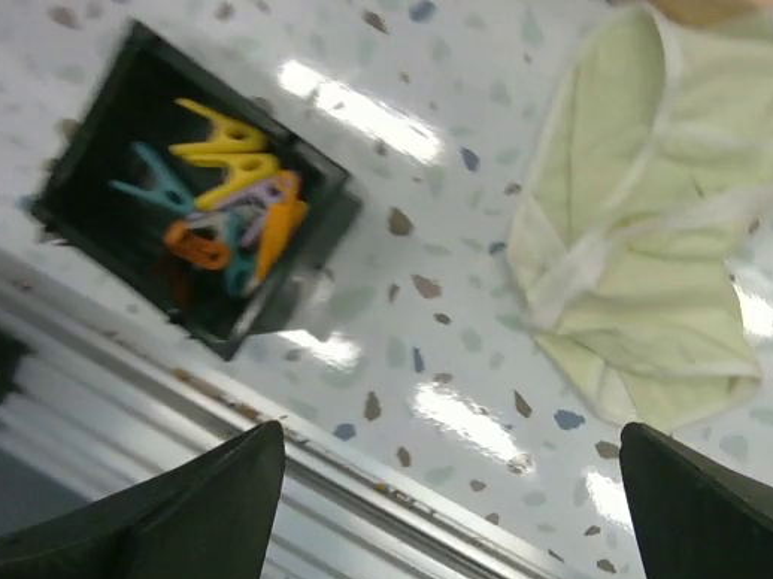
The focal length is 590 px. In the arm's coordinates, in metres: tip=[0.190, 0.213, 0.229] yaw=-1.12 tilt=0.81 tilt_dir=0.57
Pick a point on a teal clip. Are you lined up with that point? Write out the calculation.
Teal clip: pixel (167, 194)
Where the gripper would land if lowered straight down: (498, 370)
Error right in the image ~ -0.211 m
Error up in the image ~ 0.111 m
Image right, in the arm's axes = (cos(yaw), sin(yaw)) = (cos(-1.12), sin(-1.12)) = (0.436, -0.900)
Image up, in the arm's axes = (-sin(yaw), cos(yaw)) = (0.900, 0.436)
Move = error right * image right + error up * image up = -0.211 * (0.436, -0.900) + 0.111 * (0.900, 0.436) = (0.008, 0.238) m
New position = tip + move = (0.190, 0.213) + (0.008, 0.238) = (0.198, 0.451) m
Distance to move = sqrt(0.008**2 + 0.238**2) = 0.238 m
Lined up (within 0.02 m)? 0.238 >= 0.02, so no
